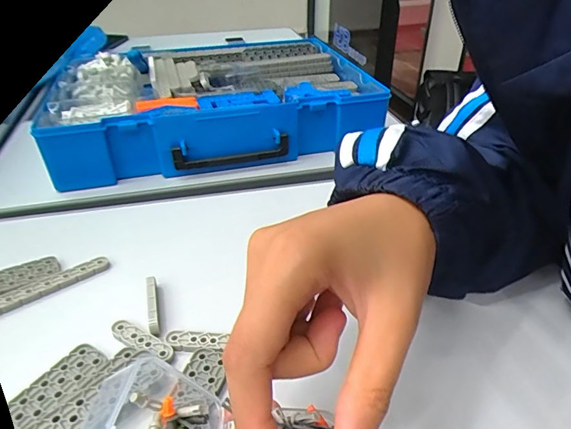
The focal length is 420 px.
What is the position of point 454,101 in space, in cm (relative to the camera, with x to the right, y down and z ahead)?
(64.7, -43.4, 161.8)

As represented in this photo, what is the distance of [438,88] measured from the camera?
1.628 meters

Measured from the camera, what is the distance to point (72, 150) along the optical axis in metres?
0.401

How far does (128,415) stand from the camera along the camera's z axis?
0.221m

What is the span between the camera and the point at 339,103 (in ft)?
1.464

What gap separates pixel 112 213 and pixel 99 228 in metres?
0.025

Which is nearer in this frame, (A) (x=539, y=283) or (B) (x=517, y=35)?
(B) (x=517, y=35)

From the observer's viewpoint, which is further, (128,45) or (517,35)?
(128,45)

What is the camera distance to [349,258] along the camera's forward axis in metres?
0.166

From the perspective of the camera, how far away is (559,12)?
0.196 meters

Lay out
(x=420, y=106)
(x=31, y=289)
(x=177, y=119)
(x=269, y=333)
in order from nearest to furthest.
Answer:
(x=269, y=333) → (x=31, y=289) → (x=177, y=119) → (x=420, y=106)

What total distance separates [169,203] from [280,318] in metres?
0.284

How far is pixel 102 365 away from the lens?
0.253 metres

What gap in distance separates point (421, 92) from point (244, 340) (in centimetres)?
168.9

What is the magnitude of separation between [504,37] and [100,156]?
1.165 ft

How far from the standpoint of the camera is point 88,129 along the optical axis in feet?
1.292

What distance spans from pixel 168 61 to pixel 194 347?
1.388 feet

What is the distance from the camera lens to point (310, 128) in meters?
0.449

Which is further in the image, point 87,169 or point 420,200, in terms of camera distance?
point 87,169

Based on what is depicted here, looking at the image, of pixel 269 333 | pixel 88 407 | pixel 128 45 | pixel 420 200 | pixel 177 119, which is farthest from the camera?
pixel 128 45

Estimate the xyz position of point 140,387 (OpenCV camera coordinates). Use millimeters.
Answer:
(-81, 97, 237)

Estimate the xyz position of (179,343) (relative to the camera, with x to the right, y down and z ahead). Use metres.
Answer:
(-0.067, 0.081, 0.267)

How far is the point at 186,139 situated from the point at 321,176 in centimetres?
14.3
